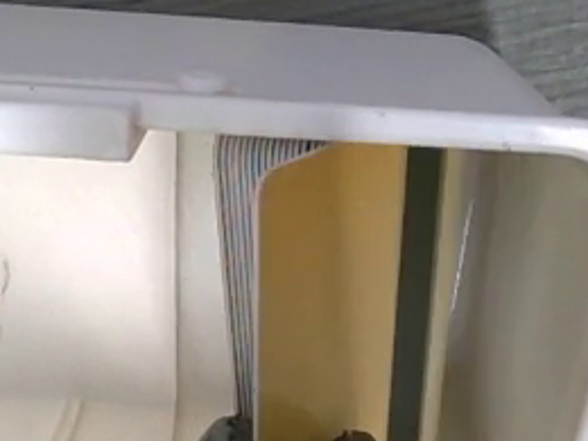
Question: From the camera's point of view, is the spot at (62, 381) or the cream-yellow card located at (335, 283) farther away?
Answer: spot at (62, 381)

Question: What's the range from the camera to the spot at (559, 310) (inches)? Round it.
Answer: 6

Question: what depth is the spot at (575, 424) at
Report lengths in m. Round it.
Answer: 0.13

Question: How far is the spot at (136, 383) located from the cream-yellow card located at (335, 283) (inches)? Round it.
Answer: 3

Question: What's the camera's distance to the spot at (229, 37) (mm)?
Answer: 166

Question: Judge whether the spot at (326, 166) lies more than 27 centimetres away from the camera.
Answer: No.

